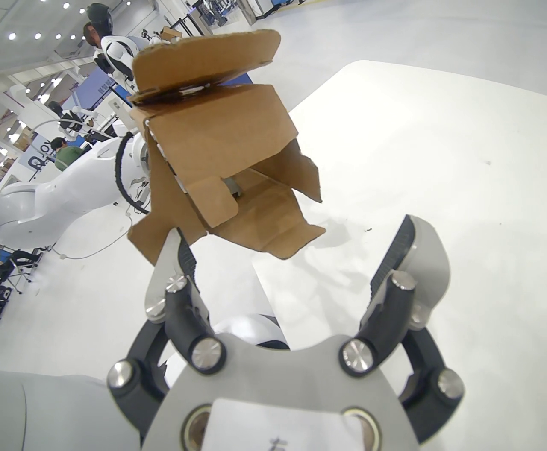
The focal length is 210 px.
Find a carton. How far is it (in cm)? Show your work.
Location: (213, 133)
Edge pixels: (206, 36), (227, 239)
Size in pixels = √((227 − 206)² + (239 − 36)²) = 204 px
Actual size ≈ 12.4 cm
Distance from the camera = focal length × actual size / size in pixels = 210 × 12.4 / 204 = 12.8 cm
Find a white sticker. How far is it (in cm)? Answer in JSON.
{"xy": [236, 426], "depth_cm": 4.4}
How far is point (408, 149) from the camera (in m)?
0.384
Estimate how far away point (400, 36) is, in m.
1.848
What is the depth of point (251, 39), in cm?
10.4
